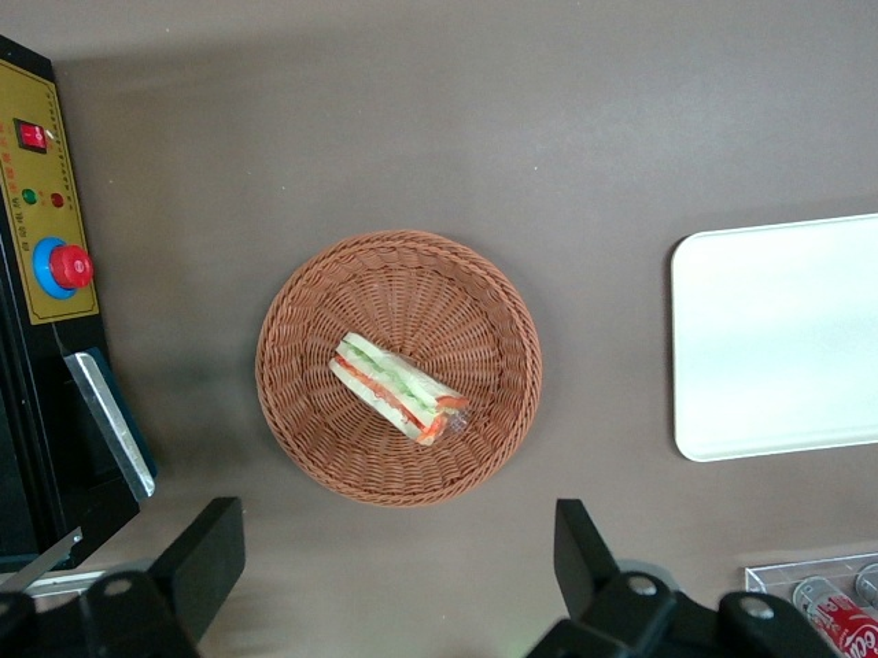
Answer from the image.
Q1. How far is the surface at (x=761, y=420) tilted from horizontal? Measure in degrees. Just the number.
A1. 0

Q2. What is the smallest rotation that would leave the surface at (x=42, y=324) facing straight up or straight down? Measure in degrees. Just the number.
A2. 86

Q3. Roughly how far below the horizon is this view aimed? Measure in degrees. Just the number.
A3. 80

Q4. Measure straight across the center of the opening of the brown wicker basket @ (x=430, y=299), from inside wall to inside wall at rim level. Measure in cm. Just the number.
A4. 27.3

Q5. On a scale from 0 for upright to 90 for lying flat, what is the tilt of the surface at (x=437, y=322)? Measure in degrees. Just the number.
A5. 89

